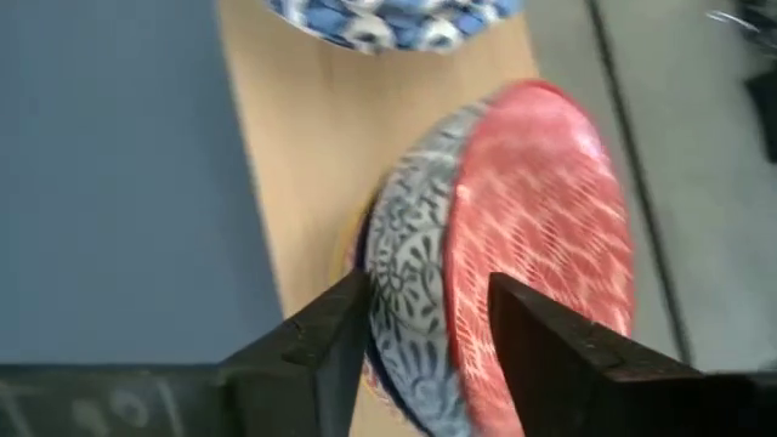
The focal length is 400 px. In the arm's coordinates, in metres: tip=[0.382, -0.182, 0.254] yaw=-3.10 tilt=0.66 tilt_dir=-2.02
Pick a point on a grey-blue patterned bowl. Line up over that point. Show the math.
Grey-blue patterned bowl: pixel (407, 279)
Where the gripper would land: (431, 288)
Gap right in the picture ≈ -0.010 m
Gap up in the picture ≈ 0.002 m
Picture right, in the arm's axes = (cos(yaw), sin(yaw)) = (cos(-3.10), sin(-3.10)) = (-0.999, -0.042)
Picture up, in the arm's axes = (-sin(yaw), cos(yaw)) = (0.042, -0.999)
Move = gap right × picture right + gap up × picture up = -0.010 × (-0.999, -0.042) + 0.002 × (0.042, -0.999) = (0.010, -0.002) m
Goal = tip + move = (0.382, -0.182) + (0.010, -0.002) = (0.392, -0.184) m
Distance to move = √(0.010² + (-0.002)²) = 0.010 m
Lined up already (within 0.02 m)? 0.010 < 0.02, so yes
